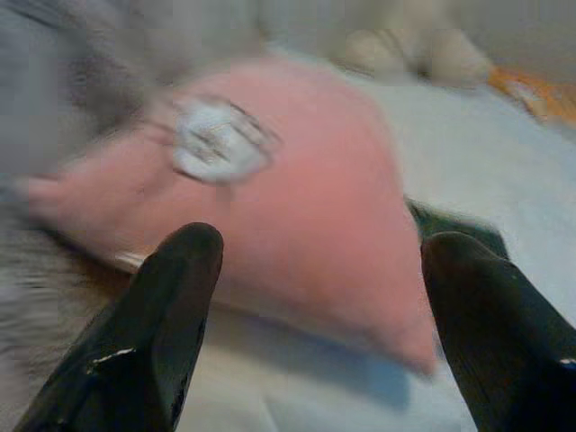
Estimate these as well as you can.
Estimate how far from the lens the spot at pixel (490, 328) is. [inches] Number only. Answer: 2.7
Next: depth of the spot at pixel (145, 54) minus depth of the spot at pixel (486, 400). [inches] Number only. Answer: 10.5
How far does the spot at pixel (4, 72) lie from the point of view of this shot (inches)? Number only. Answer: 7.4
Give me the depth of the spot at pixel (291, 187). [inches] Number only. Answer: 8.9
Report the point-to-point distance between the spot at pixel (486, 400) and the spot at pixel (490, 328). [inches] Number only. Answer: 0.6
